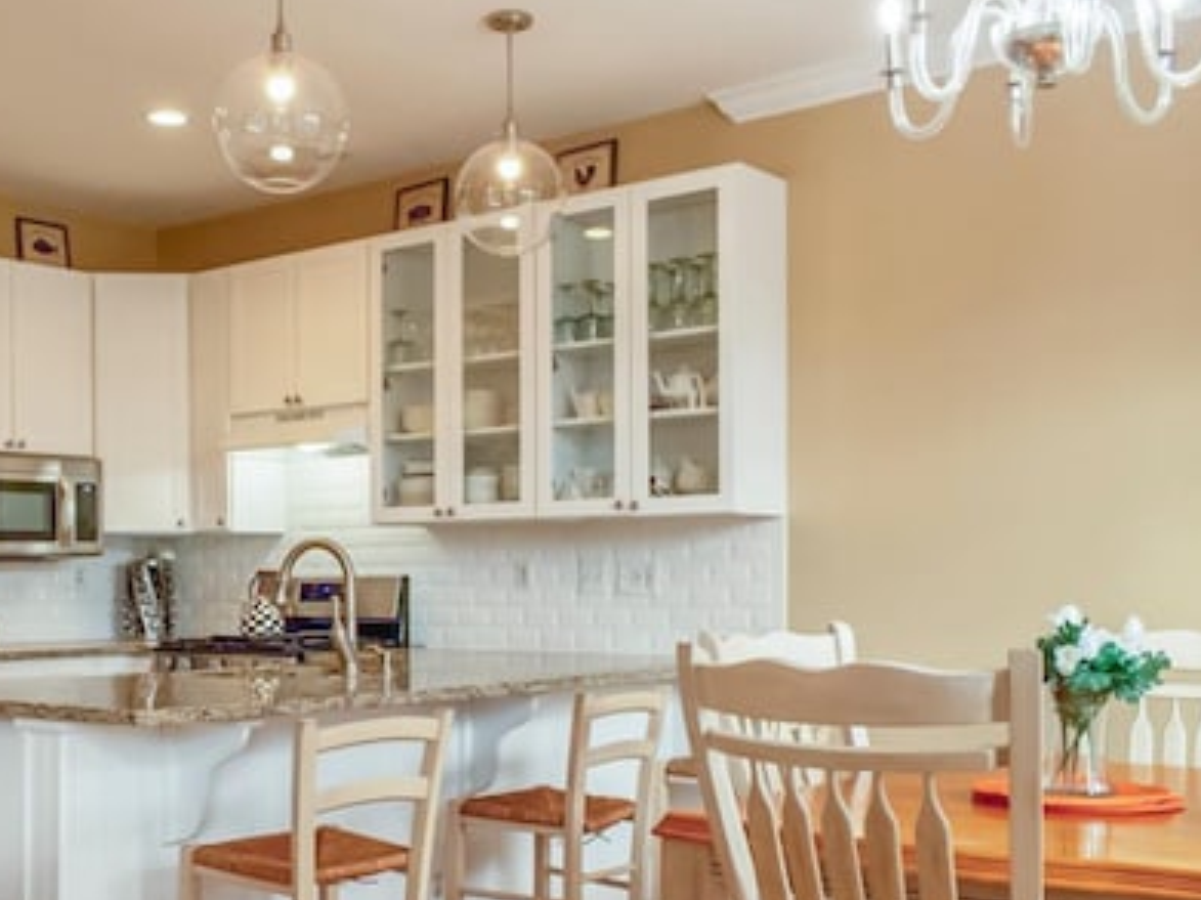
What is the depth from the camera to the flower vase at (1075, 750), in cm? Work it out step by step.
Edge pixels: (1080, 692), (1079, 796)
True size parallel to the image plane ~ 17.8 cm
Apparent size = sqrt((1080 - 1079)**2 + (796 - 692)**2) = 104 px
Focal length ~ 1490 px
Depth = focal length * true size / apparent size = 1490 * 17.8 / 104 = 255.0 cm
